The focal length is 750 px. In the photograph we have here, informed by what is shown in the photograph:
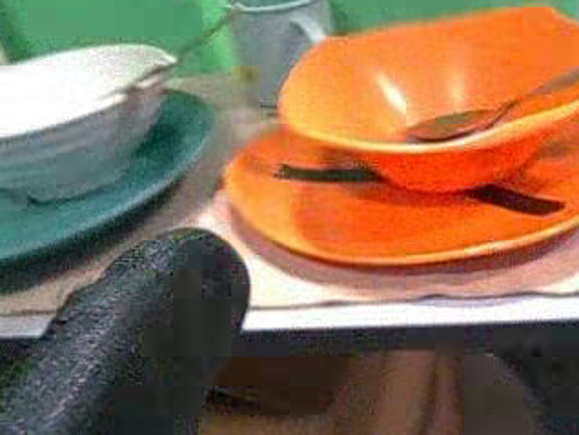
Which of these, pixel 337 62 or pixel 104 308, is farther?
pixel 337 62

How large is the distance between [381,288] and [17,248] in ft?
0.611

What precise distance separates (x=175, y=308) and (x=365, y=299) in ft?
0.878

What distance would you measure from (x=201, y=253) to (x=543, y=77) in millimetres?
374

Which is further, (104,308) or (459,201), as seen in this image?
(459,201)

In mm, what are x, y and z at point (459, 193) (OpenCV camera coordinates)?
(92, -12, 391)

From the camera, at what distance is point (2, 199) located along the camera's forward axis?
499mm

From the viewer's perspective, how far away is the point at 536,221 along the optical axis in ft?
1.155

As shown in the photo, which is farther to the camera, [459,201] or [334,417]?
[334,417]

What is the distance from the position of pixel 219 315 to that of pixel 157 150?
1.342 feet

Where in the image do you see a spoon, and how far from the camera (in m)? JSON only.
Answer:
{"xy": [550, 84], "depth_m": 0.394}

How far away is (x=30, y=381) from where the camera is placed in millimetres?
68

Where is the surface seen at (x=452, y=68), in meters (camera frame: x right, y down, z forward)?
(0.103, -0.094, 0.460)

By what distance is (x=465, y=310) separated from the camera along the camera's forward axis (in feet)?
1.060

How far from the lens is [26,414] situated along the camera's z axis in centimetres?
6.5

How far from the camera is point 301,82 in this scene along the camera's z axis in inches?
17.25

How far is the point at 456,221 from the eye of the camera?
372 millimetres

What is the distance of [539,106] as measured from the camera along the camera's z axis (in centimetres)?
39.3
